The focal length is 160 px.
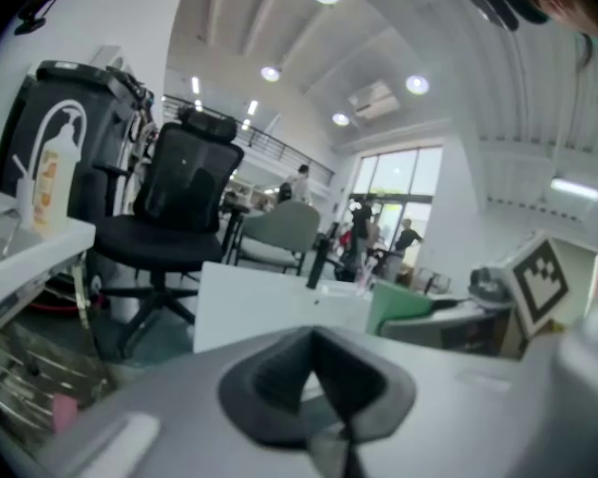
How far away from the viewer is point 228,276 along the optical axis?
16.66 inches

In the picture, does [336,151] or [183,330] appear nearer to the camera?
[183,330]

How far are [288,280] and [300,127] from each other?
666.7cm

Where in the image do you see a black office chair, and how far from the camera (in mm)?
(172,221), 762 mm

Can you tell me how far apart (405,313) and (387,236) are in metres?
5.086

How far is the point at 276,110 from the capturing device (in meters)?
4.968

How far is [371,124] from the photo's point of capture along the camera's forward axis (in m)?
5.024

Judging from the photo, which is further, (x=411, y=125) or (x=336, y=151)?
(x=336, y=151)

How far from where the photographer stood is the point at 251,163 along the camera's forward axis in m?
5.128

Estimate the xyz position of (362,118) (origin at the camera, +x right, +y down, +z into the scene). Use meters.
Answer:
(2.268, -4.511, 5.055)

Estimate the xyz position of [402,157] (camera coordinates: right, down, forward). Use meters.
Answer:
(3.418, -2.779, 4.596)

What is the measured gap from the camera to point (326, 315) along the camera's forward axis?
1.318 feet

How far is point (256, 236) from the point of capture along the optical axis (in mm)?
859

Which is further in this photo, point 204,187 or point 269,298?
point 204,187

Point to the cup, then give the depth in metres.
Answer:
(401, 303), 0.130 metres

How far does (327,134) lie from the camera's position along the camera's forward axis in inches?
242.36

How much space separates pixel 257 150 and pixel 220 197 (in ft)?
16.895

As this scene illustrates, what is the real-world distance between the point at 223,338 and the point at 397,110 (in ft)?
22.219

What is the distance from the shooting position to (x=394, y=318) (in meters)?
0.129

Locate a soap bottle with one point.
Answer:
(45, 188)
